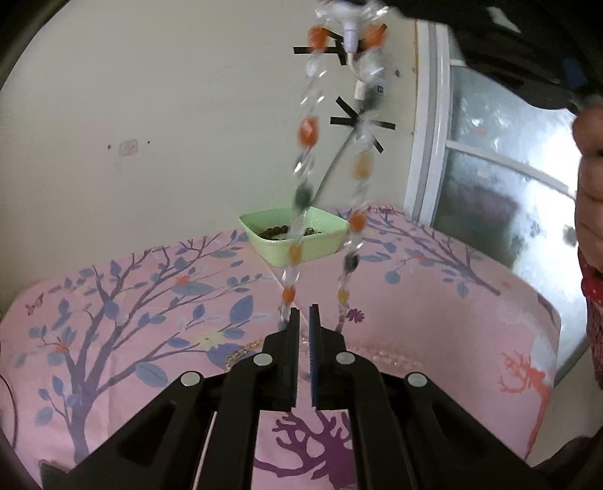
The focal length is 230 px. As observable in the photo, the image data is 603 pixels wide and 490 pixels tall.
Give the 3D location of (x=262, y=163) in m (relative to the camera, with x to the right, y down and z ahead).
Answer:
(-0.081, -0.188, 0.438)

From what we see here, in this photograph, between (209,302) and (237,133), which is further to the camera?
(237,133)

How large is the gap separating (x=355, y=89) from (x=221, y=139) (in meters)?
0.344

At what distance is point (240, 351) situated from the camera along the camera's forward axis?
0.223 metres

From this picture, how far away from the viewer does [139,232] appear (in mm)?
368

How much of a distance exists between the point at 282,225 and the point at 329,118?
0.890 feet

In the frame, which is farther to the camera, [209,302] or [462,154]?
[462,154]

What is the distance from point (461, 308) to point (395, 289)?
114 millimetres

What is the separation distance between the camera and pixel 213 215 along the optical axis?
0.439 m

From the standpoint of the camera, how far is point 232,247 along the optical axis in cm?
44.1

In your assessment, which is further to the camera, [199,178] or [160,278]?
[199,178]

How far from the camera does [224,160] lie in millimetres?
396

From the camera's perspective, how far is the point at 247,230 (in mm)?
386

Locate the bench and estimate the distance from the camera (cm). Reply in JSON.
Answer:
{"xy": [113, 302], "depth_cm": 26.3}

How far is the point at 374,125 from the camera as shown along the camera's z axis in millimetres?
522

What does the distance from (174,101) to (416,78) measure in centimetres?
69.7

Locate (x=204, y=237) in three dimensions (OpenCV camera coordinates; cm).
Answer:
(-20.2, -4.0, 45.0)

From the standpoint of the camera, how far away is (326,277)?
35.7 centimetres
